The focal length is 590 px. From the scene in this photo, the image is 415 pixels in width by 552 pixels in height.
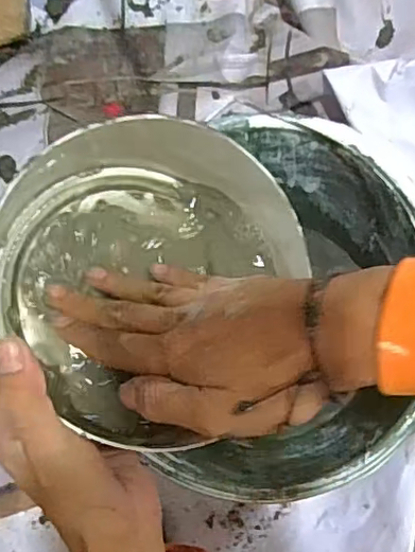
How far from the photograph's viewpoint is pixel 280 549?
1.562 ft

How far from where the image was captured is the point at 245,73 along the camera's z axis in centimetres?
58.7

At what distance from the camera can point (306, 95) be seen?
545mm

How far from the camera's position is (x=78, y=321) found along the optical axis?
0.340 meters

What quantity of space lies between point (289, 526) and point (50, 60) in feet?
1.653

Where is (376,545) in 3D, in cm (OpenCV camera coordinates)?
(13.3, 21.2, 43.4)

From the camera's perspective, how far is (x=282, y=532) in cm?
48.3

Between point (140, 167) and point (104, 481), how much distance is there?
198mm

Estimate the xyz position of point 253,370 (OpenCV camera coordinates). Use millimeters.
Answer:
(21, 43, 259)

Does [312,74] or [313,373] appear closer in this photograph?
[313,373]

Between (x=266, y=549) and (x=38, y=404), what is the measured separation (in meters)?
0.304

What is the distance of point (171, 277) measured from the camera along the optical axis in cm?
36.5

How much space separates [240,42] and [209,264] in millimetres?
299

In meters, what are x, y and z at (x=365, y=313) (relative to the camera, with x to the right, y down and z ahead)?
(0.066, 0.017, 0.245)

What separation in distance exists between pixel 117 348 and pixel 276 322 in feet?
0.303

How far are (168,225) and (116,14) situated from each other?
0.340 metres

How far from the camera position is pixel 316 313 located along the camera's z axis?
256 mm

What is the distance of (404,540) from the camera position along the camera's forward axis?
0.417m

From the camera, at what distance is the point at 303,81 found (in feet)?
1.774
